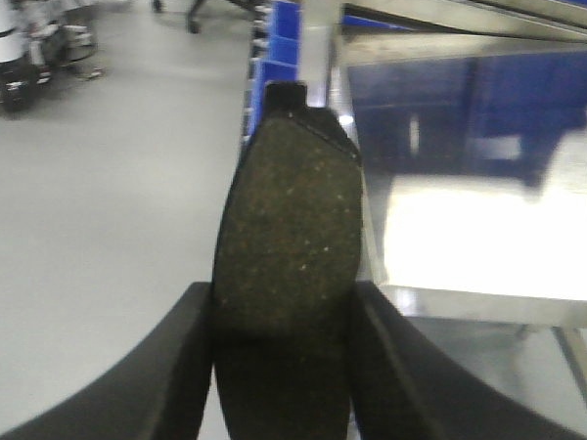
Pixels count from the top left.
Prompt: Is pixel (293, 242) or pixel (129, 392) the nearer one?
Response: Pixel (129, 392).

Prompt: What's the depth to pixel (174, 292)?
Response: About 1.36 m.

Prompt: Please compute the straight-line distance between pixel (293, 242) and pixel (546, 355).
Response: About 1.45 m.

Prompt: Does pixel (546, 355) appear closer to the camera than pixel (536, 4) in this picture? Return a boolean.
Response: False

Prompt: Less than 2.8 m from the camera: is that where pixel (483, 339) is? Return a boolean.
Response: True

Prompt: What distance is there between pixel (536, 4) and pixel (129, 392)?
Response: About 0.95 m.

